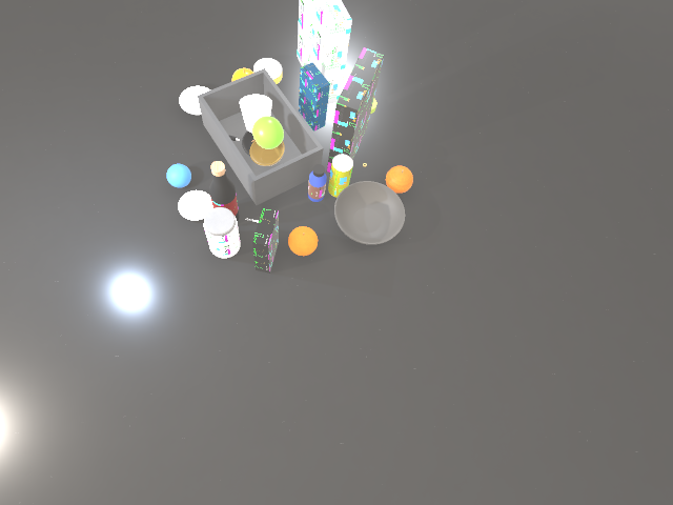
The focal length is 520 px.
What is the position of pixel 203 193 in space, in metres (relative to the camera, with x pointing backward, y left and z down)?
(-1.354, 0.347, -0.155)

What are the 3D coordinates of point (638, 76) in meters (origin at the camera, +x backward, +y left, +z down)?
(-1.710, -0.995, -0.580)

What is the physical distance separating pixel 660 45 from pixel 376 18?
984 mm

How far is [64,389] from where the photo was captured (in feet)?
3.735

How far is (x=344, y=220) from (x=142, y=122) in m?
0.631

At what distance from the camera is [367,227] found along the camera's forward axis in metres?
1.373

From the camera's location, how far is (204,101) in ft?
4.427

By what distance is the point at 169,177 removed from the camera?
1.327 m

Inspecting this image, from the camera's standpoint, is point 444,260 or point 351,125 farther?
point 444,260

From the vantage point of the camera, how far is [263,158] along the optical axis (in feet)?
4.563

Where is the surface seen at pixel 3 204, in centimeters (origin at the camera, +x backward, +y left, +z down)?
(-130.5, 83.6, -12.0)

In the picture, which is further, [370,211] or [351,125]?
[370,211]

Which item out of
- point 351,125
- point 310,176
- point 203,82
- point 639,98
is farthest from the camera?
point 639,98

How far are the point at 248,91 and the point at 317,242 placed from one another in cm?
48.5

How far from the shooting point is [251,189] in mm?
1329

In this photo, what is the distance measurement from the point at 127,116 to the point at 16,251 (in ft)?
1.531

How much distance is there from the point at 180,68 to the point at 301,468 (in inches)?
45.61

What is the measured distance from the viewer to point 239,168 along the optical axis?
1339mm

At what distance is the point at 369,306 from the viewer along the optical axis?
4.221ft

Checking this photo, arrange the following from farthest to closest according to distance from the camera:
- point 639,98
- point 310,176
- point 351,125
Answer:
point 639,98
point 310,176
point 351,125

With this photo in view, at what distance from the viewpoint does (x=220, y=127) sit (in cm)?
132.0

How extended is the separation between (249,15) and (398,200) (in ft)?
2.656

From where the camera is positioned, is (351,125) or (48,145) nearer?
(351,125)
